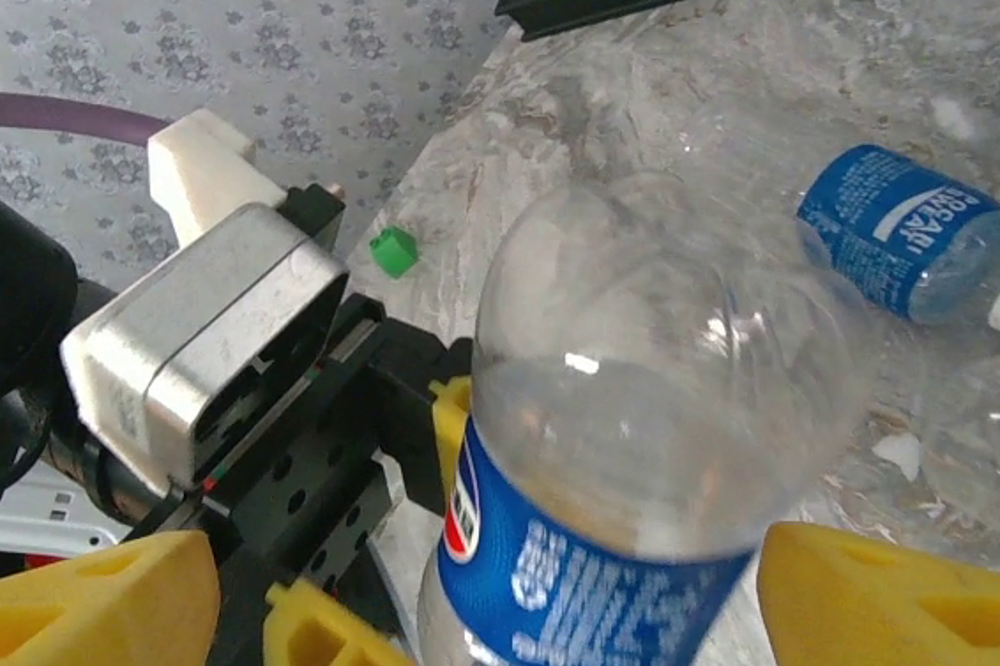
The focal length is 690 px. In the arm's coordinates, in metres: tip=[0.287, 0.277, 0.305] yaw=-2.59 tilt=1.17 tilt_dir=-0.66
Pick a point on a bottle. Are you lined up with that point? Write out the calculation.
Bottle: at (983, 426)
Going straight down, the gripper lands at: (624, 597)
Offset right in the image ≈ 0.049 m
Offset up in the image ≈ 0.077 m
Image right, in the arm's axes = (cos(yaw), sin(yaw)) = (cos(-2.59), sin(-2.59)) = (-0.852, -0.524)
Image up, in the arm's axes = (-sin(yaw), cos(yaw)) = (0.524, -0.852)
Move = offset right × image right + offset up × image up = 0.049 × (-0.852, -0.524) + 0.077 × (0.524, -0.852) = (-0.001, -0.091) m
Target = tip + move = (0.287, 0.277) + (-0.001, -0.091) = (0.286, 0.186) m
Distance to move = √((-0.001)² + (-0.091)²) = 0.091 m
Lined up (within 0.02 m)? 0.091 ≥ 0.02, so no
